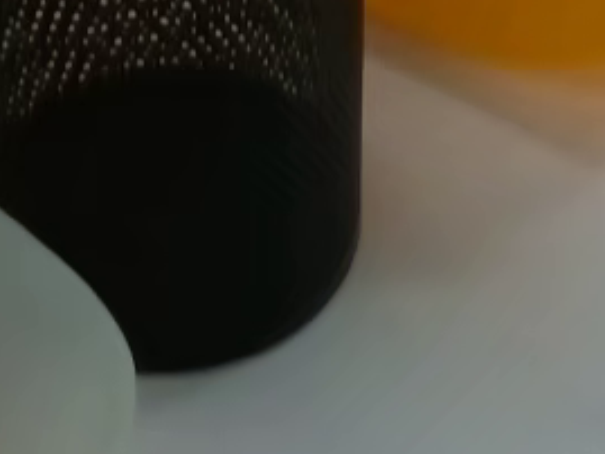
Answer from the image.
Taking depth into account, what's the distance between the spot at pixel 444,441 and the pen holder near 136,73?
9.1 cm.

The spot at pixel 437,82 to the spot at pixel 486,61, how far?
1.3 cm.

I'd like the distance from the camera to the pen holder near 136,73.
20.8 cm.

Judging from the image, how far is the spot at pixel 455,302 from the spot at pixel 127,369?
9.2 cm.

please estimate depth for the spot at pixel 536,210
28.8 cm.

